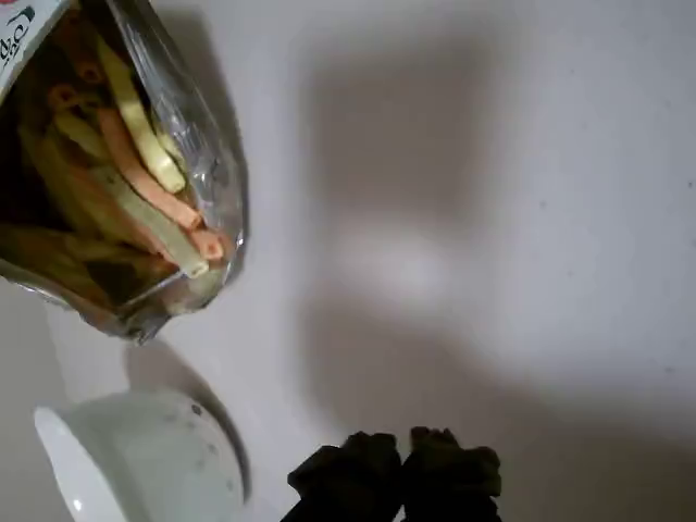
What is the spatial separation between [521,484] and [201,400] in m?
0.164

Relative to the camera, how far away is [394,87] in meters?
0.138

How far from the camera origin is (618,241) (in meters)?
0.116

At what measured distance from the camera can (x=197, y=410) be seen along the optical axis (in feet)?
0.797

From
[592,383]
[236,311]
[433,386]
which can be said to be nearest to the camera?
[592,383]

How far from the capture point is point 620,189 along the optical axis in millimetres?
112

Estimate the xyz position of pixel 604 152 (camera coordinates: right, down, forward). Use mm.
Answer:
(43, -21, 112)

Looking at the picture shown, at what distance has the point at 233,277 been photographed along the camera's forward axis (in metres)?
0.205

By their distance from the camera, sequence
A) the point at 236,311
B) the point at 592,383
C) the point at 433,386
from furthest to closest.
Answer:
the point at 236,311
the point at 433,386
the point at 592,383

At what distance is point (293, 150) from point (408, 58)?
49 millimetres

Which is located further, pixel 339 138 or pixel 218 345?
pixel 218 345

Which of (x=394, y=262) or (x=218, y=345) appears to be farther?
(x=218, y=345)

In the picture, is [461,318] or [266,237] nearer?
[461,318]

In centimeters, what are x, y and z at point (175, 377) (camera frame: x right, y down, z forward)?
(-10.6, 5.9, 27.2)

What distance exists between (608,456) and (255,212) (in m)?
0.128

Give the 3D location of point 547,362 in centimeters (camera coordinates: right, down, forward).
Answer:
(3.7, 2.5, 13.7)

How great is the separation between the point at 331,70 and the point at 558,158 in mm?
64

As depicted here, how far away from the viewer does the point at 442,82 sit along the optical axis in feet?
0.424

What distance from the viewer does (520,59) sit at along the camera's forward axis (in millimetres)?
116

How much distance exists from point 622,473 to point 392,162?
9.9 cm

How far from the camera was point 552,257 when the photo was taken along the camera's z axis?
0.127 m

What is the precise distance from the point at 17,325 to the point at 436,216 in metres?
0.423

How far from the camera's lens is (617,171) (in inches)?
4.38
